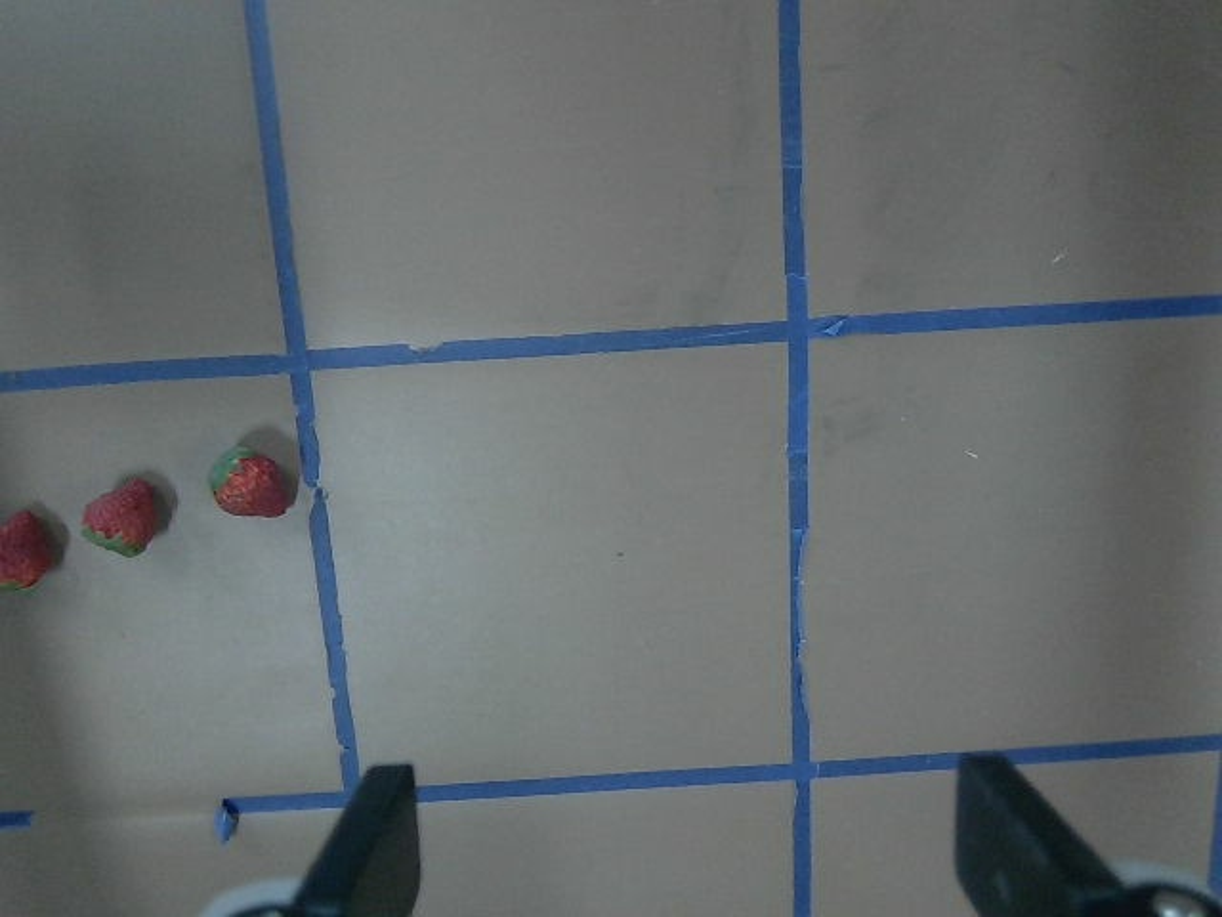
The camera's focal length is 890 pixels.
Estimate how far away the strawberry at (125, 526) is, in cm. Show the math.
Actual span: about 3.1 cm
Edges: (109, 494), (139, 554)
Span in pixels = sqrt((139 - 109)^2 + (554 - 494)^2) = 67 px
Depth = focal length * actual span / span in pixels = 890 * 3.1 / 67 = 41.2 cm
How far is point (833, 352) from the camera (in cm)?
43.1
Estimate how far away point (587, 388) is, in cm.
43.2
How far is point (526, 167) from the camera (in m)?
0.41
